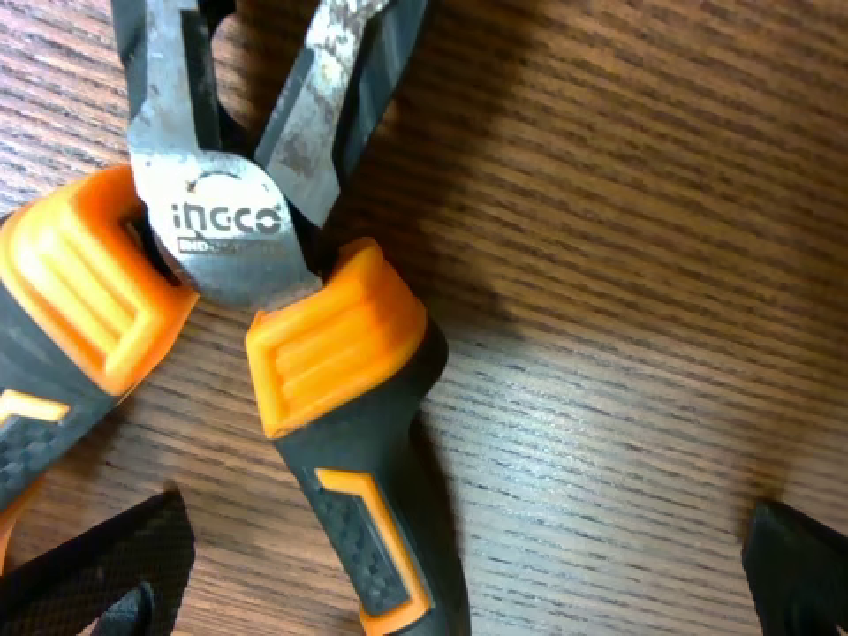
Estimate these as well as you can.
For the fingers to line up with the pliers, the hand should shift 1.4 inches left.
